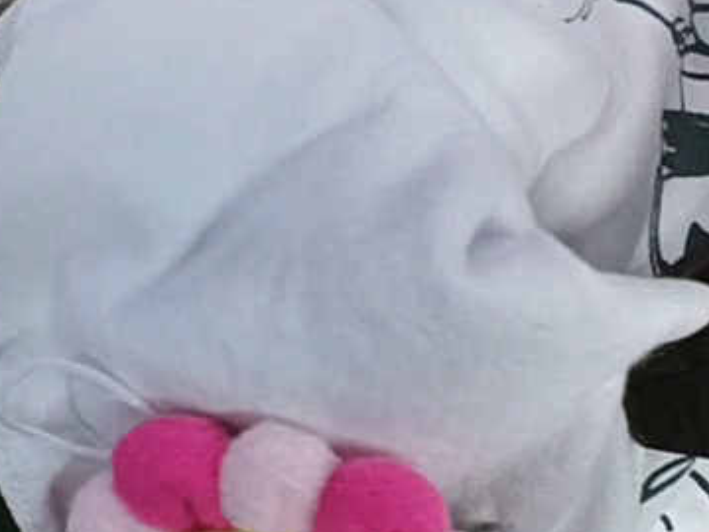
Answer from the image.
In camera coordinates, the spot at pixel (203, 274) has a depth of 3.4 inches.
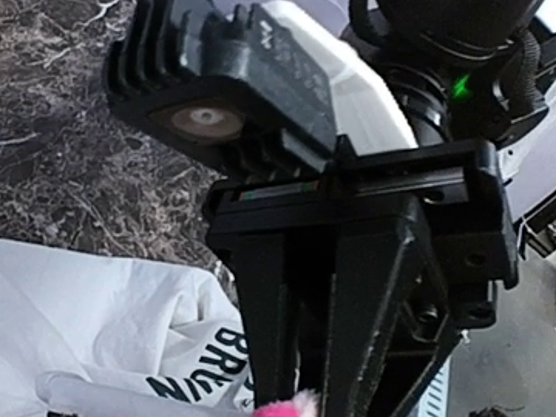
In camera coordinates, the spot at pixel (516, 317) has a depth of 27.2 inches.
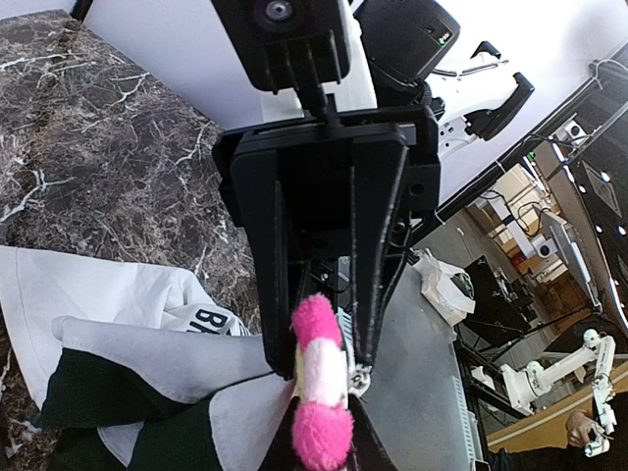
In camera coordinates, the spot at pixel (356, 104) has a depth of 6.9 inches.
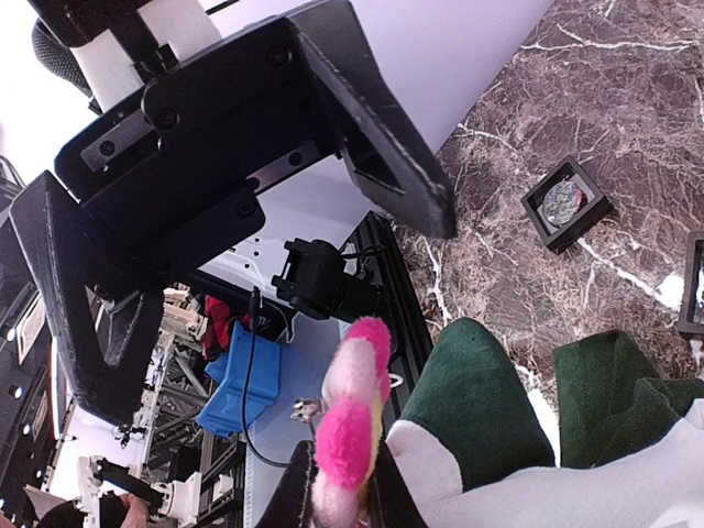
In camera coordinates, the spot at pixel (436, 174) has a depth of 2.7 inches.
